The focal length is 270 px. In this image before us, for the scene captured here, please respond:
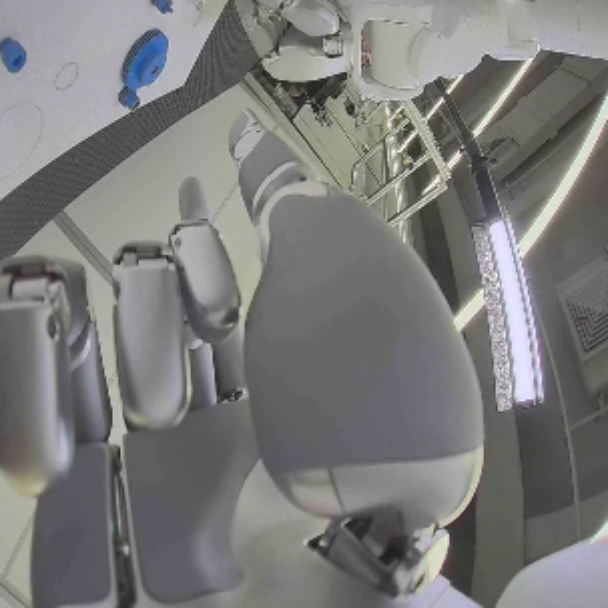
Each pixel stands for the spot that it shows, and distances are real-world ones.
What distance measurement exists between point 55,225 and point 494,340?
1348mm

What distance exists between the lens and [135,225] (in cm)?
92.8

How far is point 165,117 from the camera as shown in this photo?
0.397 m

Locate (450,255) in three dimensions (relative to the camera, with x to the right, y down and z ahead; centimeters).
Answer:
(161.6, -36.1, 276.8)

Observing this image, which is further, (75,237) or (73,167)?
(75,237)

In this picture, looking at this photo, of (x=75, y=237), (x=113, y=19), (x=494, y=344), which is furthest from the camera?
(x=75, y=237)

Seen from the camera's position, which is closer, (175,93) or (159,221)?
(175,93)

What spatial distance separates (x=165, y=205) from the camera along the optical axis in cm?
101.5

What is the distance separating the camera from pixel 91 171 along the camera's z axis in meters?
0.281

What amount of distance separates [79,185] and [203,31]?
254mm

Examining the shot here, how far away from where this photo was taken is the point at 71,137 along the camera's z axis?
0.613 ft

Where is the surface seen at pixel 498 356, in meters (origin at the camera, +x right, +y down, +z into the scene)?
(0.456, 0.115, 0.562)

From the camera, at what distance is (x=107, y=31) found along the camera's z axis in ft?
0.438

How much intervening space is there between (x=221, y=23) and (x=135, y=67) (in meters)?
0.205

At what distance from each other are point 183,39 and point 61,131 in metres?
0.188

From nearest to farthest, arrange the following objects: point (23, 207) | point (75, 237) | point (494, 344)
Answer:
1. point (23, 207)
2. point (494, 344)
3. point (75, 237)

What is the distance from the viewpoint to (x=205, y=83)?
452 millimetres

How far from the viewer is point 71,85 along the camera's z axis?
139 mm

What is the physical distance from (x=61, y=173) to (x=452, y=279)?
3.068 metres

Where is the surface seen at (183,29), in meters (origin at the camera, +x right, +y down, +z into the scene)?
(-0.141, -0.266, 0.234)

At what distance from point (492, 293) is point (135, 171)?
1266mm

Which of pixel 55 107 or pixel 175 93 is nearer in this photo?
pixel 55 107

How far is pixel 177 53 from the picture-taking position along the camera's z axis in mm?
267
